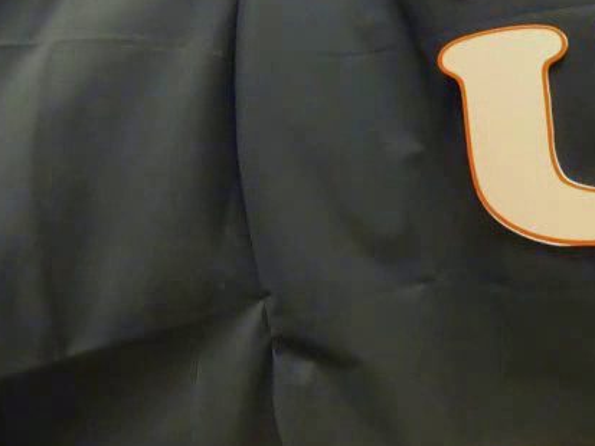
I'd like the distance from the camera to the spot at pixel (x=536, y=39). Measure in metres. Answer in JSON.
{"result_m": 0.462}

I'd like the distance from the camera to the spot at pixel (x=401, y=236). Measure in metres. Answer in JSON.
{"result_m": 0.584}

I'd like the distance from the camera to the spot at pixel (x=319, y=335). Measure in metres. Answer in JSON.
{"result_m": 0.569}

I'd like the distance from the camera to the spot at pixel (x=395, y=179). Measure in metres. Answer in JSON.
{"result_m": 0.586}

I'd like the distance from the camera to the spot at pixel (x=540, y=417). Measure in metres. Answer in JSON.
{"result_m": 0.525}

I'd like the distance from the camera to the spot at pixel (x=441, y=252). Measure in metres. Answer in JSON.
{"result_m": 0.586}

